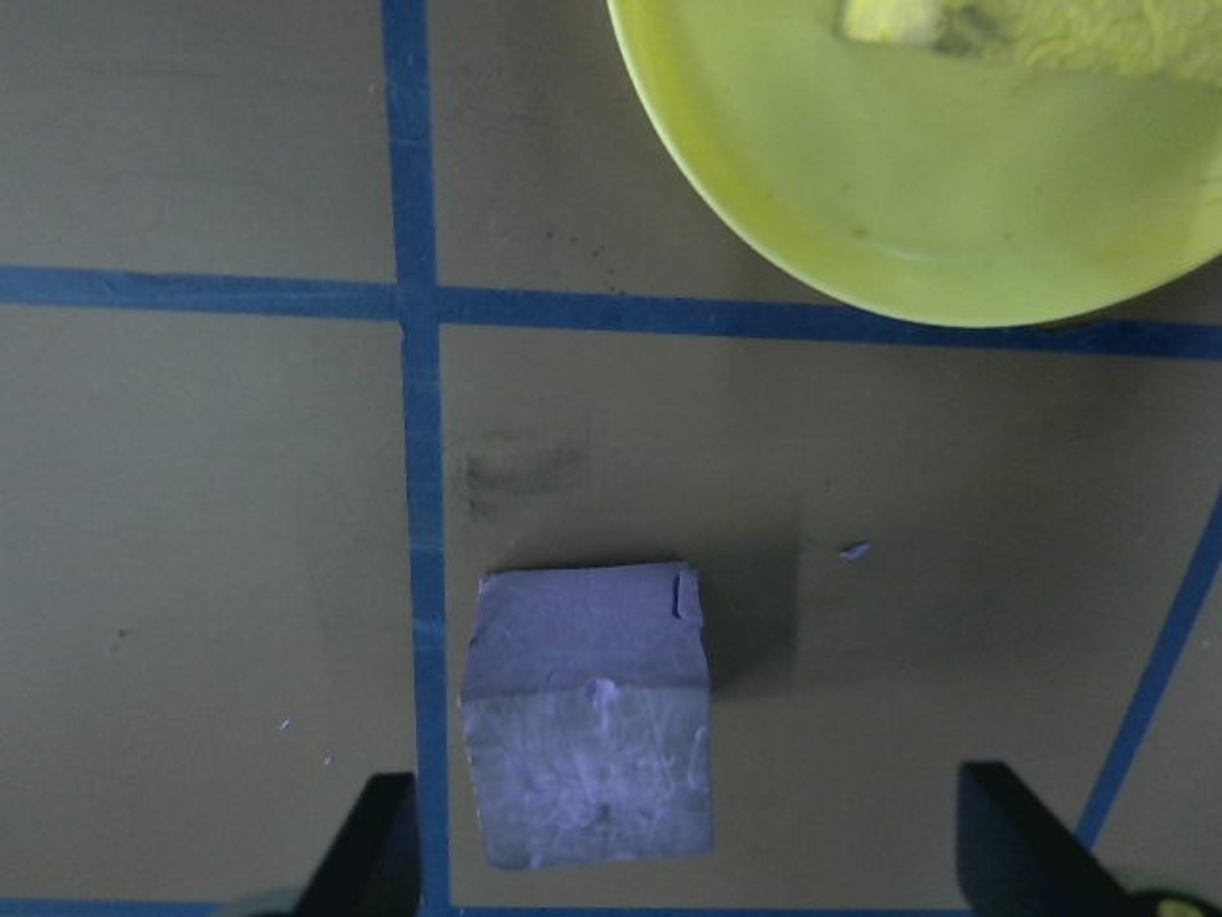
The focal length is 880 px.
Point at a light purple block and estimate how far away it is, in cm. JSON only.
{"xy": [583, 698], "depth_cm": 21.3}
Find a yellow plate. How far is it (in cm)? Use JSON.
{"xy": [936, 190], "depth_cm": 21.2}
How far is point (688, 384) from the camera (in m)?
0.238
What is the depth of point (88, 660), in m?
0.272
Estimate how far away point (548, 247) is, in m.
0.219
